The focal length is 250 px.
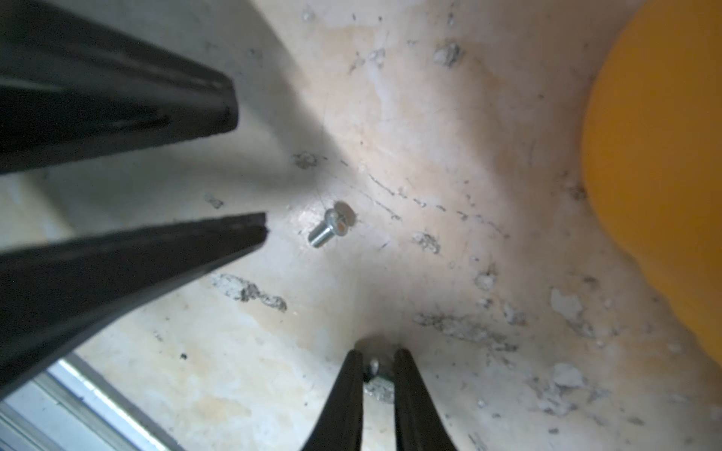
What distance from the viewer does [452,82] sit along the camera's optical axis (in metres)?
0.071

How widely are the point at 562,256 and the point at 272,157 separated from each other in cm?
9.7

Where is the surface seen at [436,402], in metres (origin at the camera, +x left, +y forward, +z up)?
(-0.028, 0.098, -0.065)

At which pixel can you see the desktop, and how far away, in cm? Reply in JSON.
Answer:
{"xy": [449, 128], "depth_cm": 7.4}

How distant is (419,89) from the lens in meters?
0.072

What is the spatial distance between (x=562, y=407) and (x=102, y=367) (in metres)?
0.184

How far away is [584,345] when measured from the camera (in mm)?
89

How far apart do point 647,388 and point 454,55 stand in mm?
129

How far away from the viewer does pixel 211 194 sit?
0.083m

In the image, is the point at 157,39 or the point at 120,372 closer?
the point at 157,39

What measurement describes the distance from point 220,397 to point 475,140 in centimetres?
13.2

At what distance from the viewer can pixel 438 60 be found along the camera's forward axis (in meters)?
0.070

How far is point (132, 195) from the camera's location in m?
0.085

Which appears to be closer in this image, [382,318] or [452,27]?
[452,27]

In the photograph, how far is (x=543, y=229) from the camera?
0.262 feet

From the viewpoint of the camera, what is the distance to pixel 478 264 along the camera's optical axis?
0.084 metres

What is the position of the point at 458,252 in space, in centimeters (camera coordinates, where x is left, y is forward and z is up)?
(-3.1, 8.3, -0.9)

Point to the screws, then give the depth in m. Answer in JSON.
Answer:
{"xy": [327, 229], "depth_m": 0.083}
